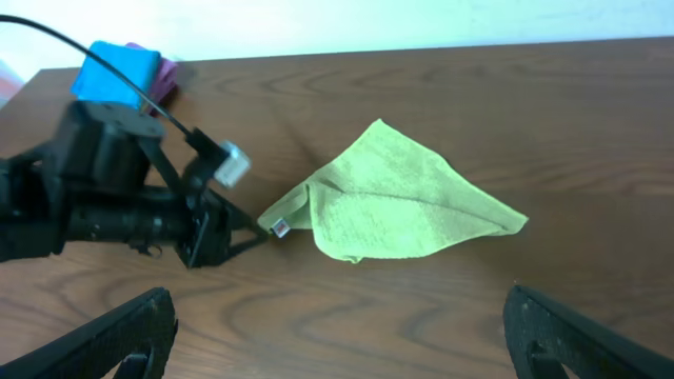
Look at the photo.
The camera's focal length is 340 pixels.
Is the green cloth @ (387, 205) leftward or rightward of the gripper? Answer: From what I can see, right.
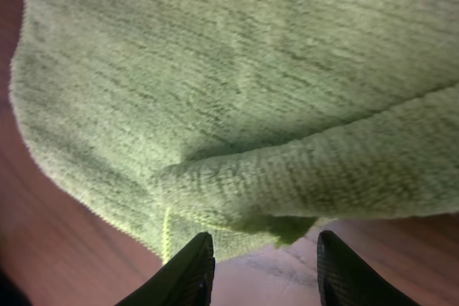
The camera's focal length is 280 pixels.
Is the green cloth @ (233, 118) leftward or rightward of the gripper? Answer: From what I can see, left.
